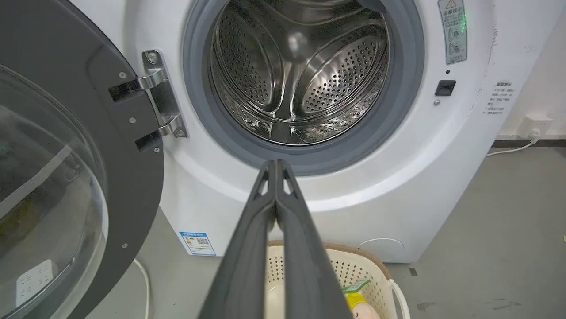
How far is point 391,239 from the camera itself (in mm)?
484

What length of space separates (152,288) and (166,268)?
5.8cm

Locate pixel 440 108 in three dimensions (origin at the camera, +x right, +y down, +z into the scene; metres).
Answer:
(0.242, -0.067, 0.315)

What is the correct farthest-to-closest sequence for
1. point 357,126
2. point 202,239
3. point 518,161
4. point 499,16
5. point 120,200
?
1. point 518,161
2. point 202,239
3. point 357,126
4. point 120,200
5. point 499,16

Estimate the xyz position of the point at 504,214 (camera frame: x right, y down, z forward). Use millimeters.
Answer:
(731, 198, 658)

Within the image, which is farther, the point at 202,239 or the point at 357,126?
the point at 202,239

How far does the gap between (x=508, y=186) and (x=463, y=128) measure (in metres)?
0.724

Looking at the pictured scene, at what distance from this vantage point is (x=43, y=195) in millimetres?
238

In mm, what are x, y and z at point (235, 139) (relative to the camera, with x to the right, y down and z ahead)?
(-81, -26, 394)

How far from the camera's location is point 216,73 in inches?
14.88

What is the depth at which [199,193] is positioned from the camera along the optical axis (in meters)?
0.442

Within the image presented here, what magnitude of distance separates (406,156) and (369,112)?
0.098 meters

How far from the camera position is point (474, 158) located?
1.107ft

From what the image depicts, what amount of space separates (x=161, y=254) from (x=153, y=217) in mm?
375

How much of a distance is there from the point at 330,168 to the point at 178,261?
20.95 inches

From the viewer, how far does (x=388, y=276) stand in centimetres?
41.0

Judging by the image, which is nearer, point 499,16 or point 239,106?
point 499,16

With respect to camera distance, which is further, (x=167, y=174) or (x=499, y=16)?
(x=167, y=174)

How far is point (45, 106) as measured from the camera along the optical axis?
21.4 cm

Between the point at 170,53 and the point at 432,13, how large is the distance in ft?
1.130

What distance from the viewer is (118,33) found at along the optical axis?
0.273 m

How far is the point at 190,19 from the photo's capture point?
0.276m

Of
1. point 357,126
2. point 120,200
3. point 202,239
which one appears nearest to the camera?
point 120,200
